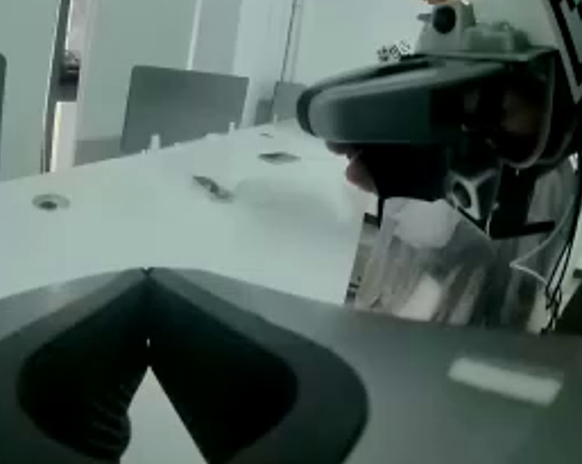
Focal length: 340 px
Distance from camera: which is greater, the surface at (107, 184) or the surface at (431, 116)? the surface at (107, 184)
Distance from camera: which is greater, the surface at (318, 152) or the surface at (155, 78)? the surface at (318, 152)
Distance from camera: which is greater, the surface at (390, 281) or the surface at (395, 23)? the surface at (395, 23)
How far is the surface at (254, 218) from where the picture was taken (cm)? 72.1 centimeters
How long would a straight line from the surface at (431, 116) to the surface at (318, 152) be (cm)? 140.3 centimeters
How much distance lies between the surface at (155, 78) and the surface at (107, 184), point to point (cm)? 36.3 centimeters
